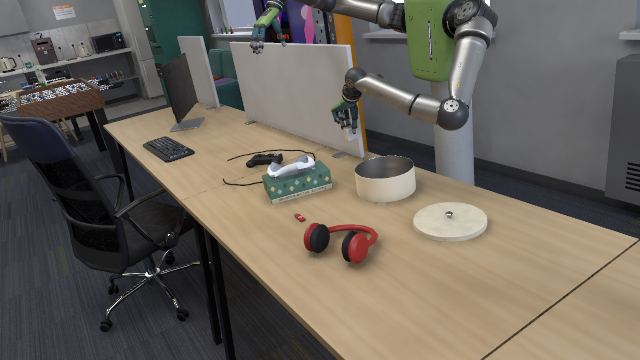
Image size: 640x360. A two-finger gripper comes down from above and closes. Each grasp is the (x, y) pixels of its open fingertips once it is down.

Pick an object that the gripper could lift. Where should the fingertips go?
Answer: [[300, 237], [332, 233]]

